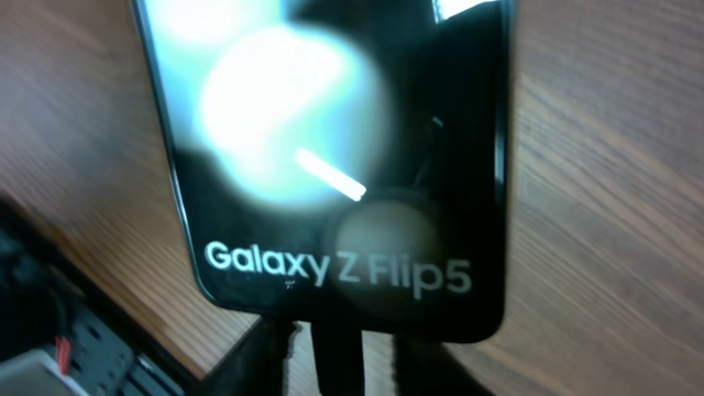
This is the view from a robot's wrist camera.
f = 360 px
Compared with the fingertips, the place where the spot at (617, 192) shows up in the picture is higher.
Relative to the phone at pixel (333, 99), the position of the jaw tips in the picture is lower.
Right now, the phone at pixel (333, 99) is 2.5 in from the gripper tips.
